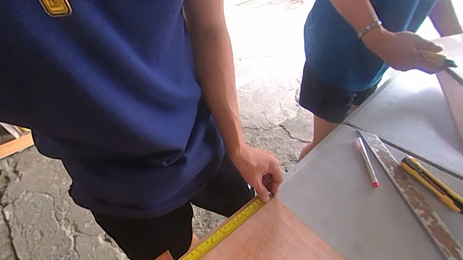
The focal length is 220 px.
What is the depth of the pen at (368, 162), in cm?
50.6
